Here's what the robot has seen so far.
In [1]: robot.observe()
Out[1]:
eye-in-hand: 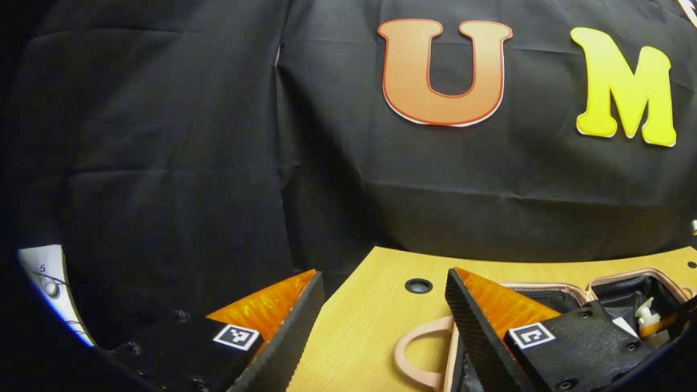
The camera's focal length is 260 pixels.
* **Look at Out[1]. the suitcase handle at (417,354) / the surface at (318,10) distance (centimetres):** 80.4
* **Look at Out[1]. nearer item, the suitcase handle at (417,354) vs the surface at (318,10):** suitcase handle at (417,354)
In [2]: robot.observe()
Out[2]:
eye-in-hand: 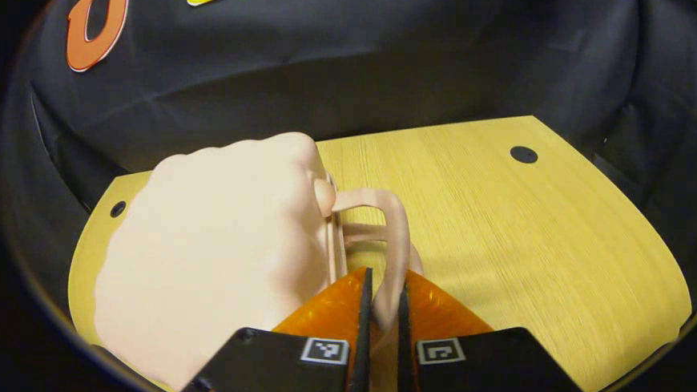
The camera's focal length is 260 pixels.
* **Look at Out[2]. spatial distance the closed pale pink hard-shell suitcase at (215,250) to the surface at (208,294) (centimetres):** 3.0
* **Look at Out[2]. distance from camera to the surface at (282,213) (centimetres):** 14.2
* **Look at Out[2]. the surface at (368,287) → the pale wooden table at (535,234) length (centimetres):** 26.0
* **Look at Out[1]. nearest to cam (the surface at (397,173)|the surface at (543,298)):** surface at (543,298)
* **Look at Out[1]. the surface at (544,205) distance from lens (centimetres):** 41.3
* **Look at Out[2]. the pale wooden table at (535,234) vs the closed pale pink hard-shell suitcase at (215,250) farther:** pale wooden table
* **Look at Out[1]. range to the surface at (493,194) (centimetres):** 45.6
